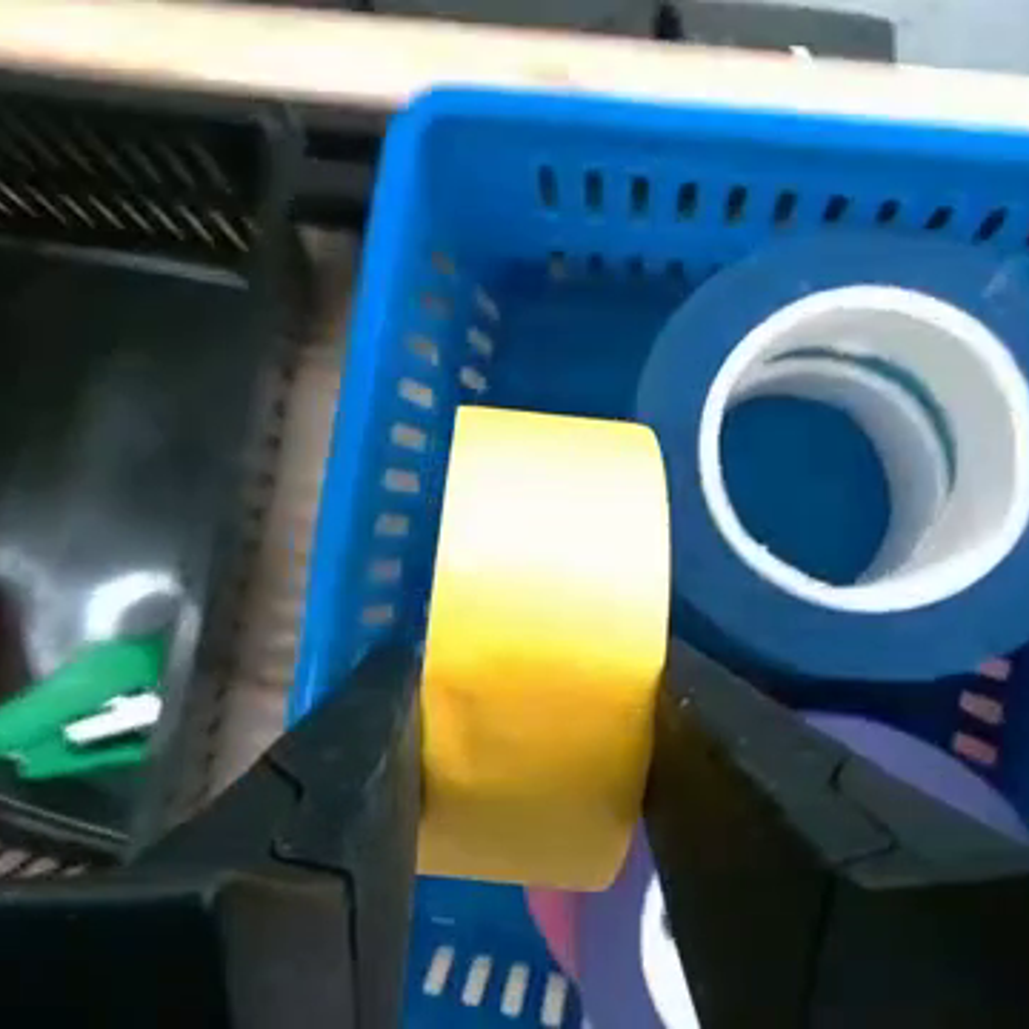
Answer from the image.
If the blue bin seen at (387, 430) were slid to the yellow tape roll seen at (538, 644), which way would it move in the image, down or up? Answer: down
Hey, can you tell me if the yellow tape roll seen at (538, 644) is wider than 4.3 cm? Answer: nope
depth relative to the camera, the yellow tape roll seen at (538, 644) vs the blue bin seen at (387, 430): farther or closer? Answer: closer
